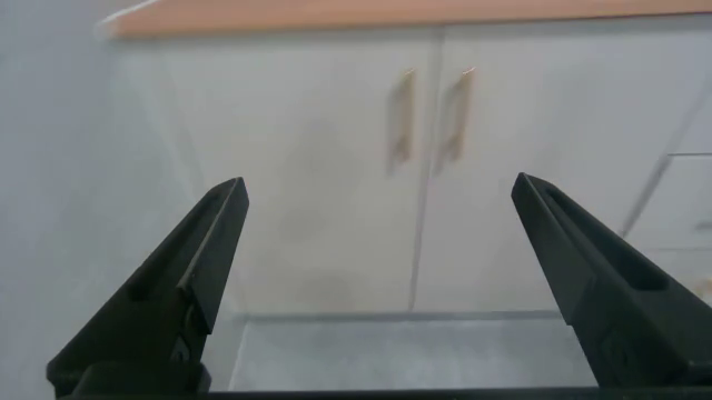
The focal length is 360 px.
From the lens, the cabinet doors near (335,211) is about 68.8 centimeters away.
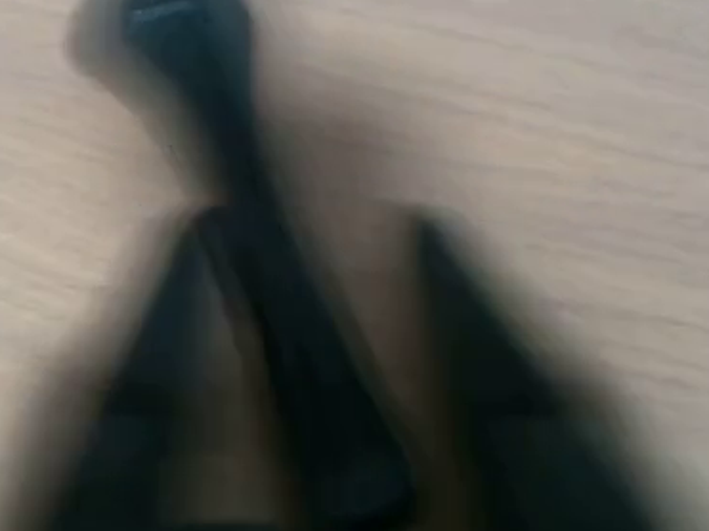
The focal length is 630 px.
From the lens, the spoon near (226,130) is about 13.5 centimeters away.
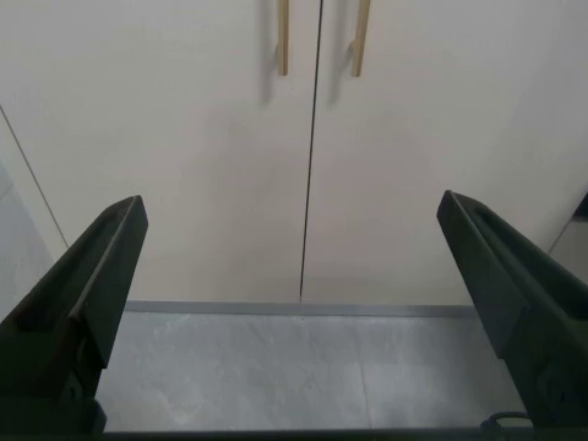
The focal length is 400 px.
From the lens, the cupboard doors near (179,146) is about 53.1 centimeters away.
